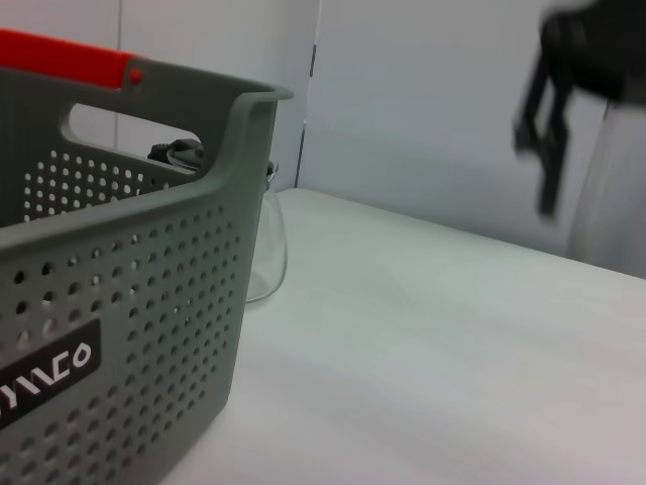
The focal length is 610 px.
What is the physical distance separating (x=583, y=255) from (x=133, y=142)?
0.599m

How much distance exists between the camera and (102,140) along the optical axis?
567 mm

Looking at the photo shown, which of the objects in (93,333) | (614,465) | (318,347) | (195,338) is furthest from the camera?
(318,347)

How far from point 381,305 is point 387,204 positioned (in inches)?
14.76

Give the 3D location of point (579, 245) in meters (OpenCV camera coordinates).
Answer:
(0.355, -0.002, 0.837)

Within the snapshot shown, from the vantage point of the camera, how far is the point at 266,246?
1.815 feet

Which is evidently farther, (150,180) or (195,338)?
(150,180)

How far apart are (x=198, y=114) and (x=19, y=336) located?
204 mm

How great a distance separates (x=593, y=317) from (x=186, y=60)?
489 mm

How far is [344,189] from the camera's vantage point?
0.935 meters

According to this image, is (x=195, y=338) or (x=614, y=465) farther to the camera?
(x=614, y=465)

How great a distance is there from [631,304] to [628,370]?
0.178m

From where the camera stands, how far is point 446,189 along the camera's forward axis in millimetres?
880

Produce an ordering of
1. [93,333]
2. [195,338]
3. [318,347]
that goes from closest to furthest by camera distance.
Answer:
[93,333] → [195,338] → [318,347]

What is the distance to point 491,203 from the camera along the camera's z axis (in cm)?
86.3

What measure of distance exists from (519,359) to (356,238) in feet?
0.944

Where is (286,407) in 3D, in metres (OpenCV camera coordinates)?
(-0.019, 0.102, 0.390)

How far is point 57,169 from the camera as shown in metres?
0.420

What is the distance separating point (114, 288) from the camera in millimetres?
231

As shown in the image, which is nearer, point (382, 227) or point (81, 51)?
point (81, 51)

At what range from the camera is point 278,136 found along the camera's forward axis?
87.2 centimetres

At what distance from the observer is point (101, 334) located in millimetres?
231

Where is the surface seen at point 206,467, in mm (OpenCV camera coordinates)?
(-58, 117, 328)
